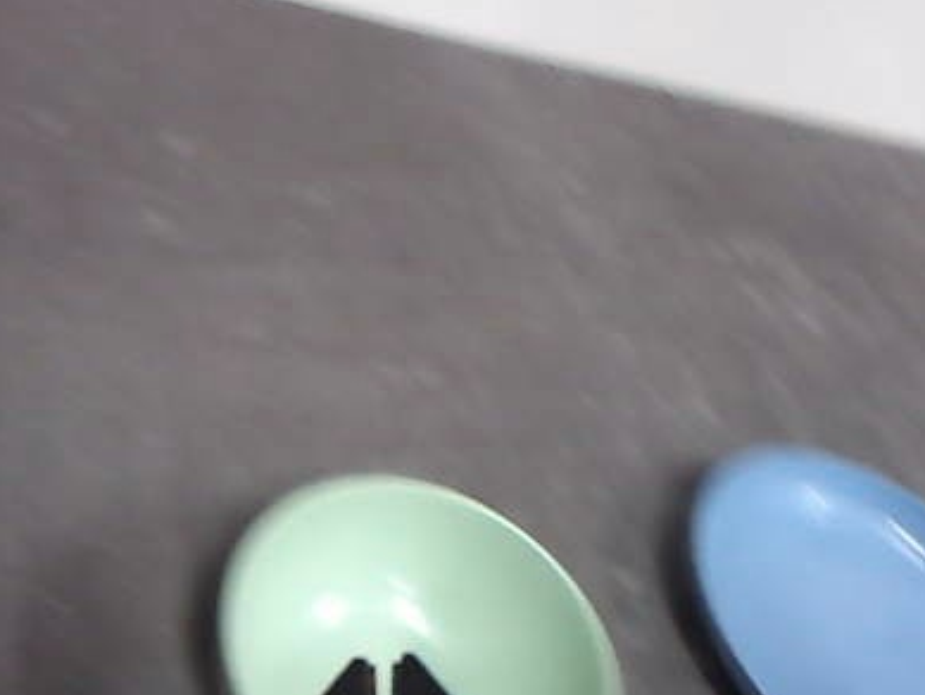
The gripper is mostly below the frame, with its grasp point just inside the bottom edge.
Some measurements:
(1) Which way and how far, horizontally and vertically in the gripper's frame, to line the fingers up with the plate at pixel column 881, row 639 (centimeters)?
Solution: right by 22.9, down by 19.7
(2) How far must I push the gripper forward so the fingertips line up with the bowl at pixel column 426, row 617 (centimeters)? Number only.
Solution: 24.8
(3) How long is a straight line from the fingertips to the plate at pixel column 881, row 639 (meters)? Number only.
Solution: 0.449
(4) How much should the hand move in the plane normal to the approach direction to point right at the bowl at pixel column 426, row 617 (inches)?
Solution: right by 0.6, down by 5.4
